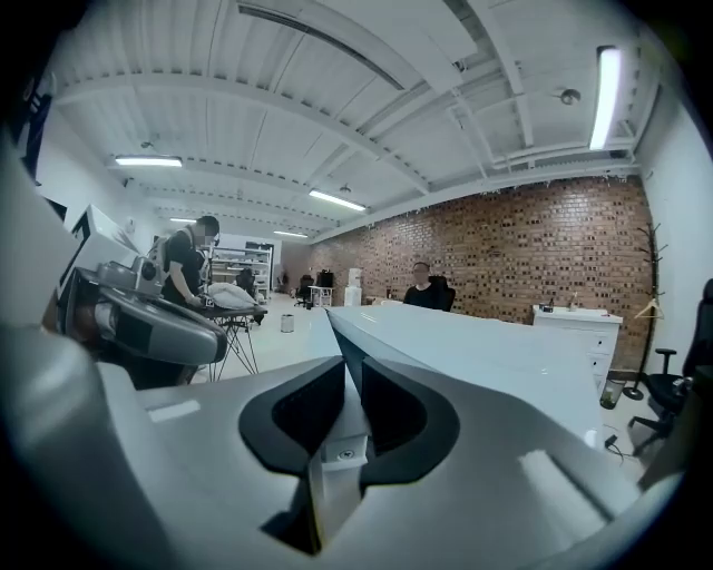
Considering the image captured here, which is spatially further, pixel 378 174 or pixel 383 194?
pixel 383 194

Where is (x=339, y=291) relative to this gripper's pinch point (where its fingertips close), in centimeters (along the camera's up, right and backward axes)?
(-29.7, -52.3, -492.0)

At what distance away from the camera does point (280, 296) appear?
5.41 meters

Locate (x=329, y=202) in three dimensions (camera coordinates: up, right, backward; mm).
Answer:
(1882, -668, -3832)

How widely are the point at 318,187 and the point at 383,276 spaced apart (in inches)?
93.28

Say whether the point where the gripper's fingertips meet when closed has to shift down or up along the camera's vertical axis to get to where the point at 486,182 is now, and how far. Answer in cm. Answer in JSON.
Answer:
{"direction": "up", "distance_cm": 152.5}

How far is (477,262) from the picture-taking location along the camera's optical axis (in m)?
2.15

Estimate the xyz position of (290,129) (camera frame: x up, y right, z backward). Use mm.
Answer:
(1943, -861, -1657)

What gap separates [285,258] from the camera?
5.03 m

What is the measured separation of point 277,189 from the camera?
3234 millimetres

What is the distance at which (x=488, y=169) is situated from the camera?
1906mm

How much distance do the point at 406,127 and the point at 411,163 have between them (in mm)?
737

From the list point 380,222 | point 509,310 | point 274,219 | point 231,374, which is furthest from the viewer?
point 274,219

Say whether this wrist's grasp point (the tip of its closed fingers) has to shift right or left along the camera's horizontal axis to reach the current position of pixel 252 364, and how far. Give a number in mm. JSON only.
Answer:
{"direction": "left", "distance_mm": 1273}

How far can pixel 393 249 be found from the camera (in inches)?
135.30

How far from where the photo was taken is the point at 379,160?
2060 millimetres

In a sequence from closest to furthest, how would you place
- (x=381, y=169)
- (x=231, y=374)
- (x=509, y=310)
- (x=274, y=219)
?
(x=231, y=374)
(x=509, y=310)
(x=381, y=169)
(x=274, y=219)

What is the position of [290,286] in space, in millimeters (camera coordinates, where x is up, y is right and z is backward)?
(-228, -2116, -5125)

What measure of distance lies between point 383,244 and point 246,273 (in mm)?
3554

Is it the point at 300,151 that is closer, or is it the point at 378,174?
the point at 300,151

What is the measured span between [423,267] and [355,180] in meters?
2.23

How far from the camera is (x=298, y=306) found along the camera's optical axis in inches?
197.63

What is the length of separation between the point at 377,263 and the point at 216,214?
15.716ft

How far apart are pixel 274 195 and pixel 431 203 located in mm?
3425

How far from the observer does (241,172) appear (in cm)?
236.0

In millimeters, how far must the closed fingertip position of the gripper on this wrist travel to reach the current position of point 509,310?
2665

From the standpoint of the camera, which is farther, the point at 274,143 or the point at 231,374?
the point at 274,143
